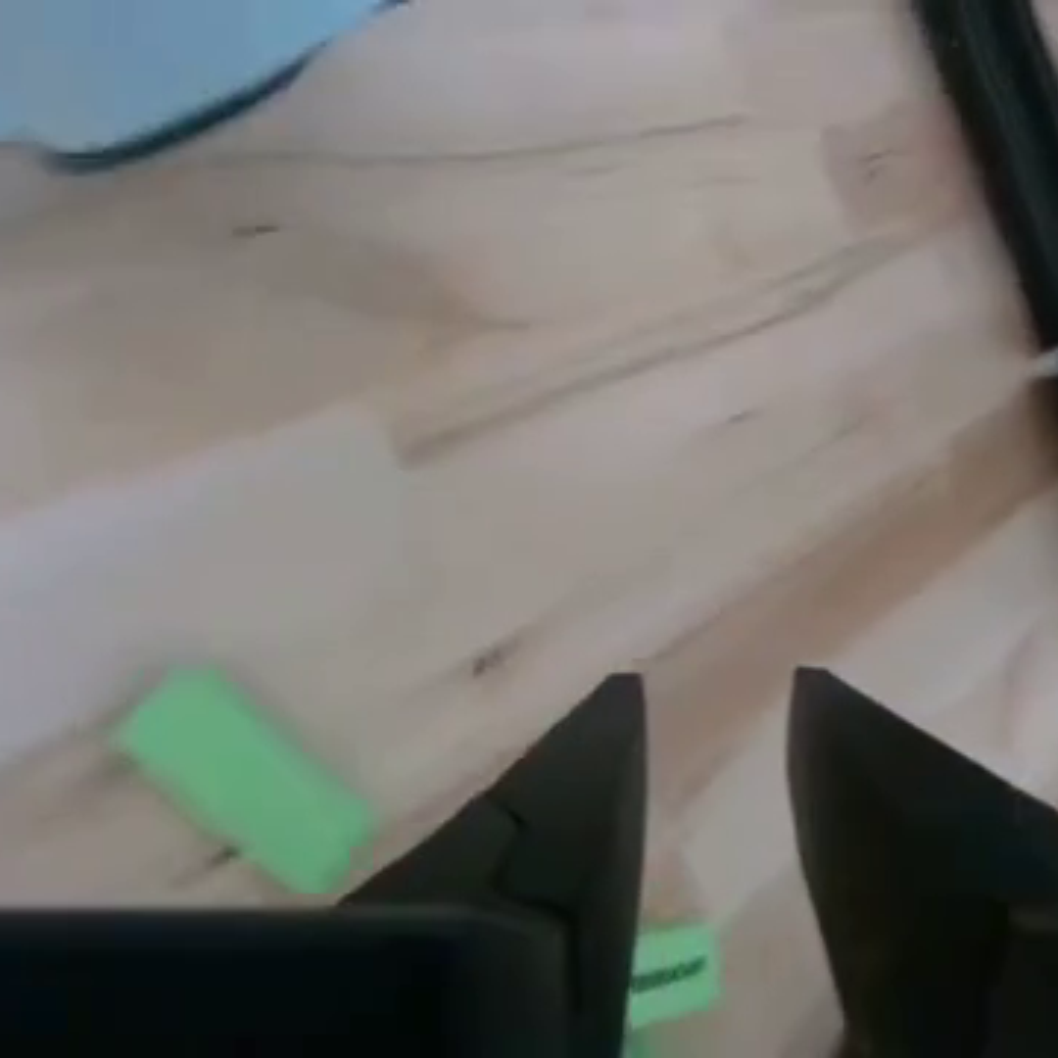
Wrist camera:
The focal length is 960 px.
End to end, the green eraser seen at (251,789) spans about 5.7 cm.
